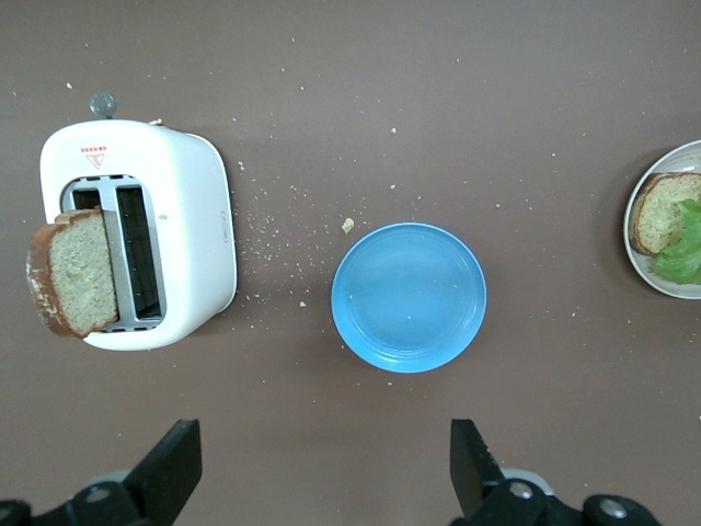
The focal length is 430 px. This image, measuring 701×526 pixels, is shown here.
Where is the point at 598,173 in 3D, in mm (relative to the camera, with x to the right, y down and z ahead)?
(309, -119, 533)

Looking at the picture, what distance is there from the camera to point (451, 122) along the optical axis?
1.725ft

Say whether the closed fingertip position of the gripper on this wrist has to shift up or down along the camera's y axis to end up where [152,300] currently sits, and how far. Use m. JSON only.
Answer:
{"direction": "up", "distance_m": 0.028}

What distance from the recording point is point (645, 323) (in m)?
0.566

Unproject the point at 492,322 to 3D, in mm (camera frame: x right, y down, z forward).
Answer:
(186, 74, 570)

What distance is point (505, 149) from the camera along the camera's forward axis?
0.530 metres

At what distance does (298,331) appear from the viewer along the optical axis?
0.577 metres

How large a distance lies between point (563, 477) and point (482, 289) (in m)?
0.316

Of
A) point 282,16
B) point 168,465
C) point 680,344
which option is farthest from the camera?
point 680,344

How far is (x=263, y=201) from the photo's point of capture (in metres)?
0.546

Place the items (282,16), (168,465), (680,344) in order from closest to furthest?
(168,465) → (282,16) → (680,344)

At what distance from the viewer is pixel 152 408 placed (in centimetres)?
60.1

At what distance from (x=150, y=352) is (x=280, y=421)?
0.206 meters

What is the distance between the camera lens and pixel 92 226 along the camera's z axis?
1.252 ft

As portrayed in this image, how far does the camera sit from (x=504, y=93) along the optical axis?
51.9cm

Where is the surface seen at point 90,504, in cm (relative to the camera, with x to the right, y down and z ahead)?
(-6.2, 5.6, 9.9)

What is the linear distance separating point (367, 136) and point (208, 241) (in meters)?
0.233

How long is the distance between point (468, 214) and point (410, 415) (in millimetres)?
289

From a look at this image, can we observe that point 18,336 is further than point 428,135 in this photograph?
Yes

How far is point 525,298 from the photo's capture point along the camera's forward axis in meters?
0.563

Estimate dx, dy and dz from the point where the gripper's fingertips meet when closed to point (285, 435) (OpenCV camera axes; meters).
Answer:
(-0.088, 0.178, 0.440)

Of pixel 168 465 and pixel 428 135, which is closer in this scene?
pixel 168 465

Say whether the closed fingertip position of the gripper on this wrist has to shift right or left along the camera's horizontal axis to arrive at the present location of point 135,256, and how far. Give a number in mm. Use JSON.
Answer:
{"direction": "left", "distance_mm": 205}

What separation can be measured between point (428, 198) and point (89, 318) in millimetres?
394

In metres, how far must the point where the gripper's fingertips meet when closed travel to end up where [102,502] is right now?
0.082

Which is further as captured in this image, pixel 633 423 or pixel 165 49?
pixel 633 423

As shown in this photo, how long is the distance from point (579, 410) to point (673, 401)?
0.419ft
